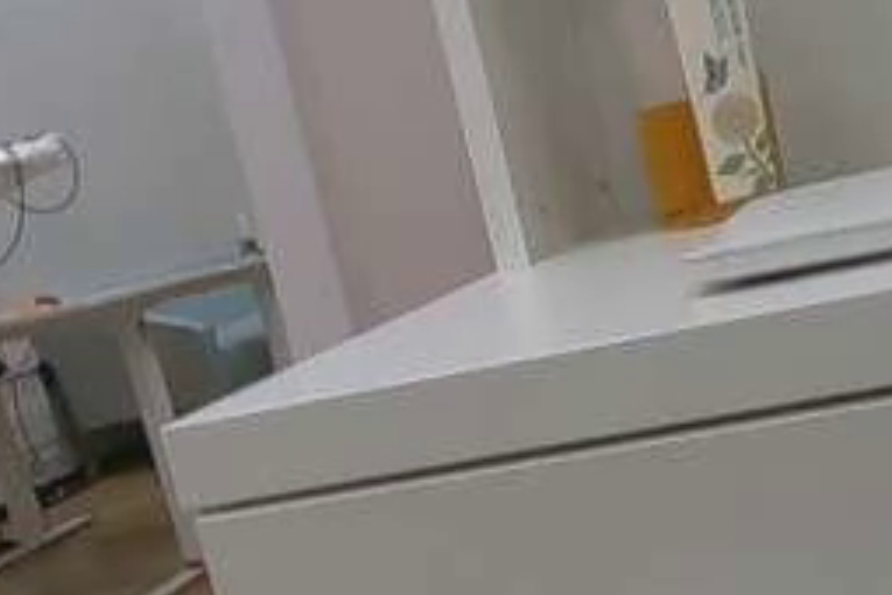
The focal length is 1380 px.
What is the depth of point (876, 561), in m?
0.350
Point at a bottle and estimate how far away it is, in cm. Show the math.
Location: (680, 12)
Edge pixels: (620, 30), (743, 5)
Span in the image = sqrt((743 - 620)^2 + (30 - 5)^2) = 126 px
Actual span: about 6.2 cm
Depth = focal length * actual span / span in the image = 1380 * 6.2 / 126 = 67.9 cm
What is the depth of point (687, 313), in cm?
37.6
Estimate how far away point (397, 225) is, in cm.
95.4
